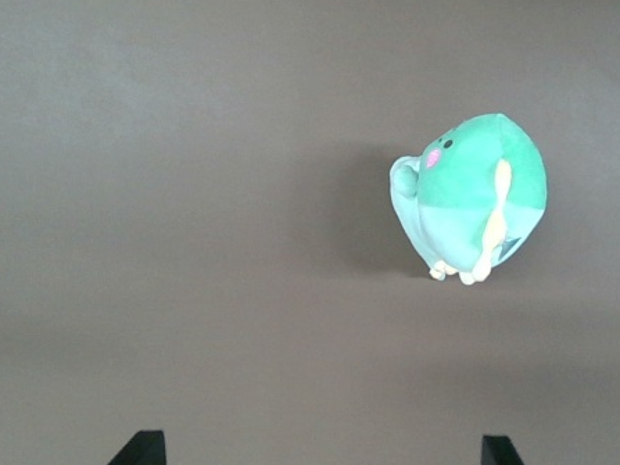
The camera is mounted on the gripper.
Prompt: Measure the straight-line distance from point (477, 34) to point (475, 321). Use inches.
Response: Approximately 12.2 inches.

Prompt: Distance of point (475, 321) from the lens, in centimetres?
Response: Its depth is about 58.3 centimetres.

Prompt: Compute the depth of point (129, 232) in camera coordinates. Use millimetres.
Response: Roughly 589 millimetres.

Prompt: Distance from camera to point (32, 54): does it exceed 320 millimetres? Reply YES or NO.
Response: YES

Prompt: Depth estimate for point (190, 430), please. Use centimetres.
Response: 60.7 centimetres or so.

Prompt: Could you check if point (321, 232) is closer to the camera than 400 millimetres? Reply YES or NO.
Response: NO

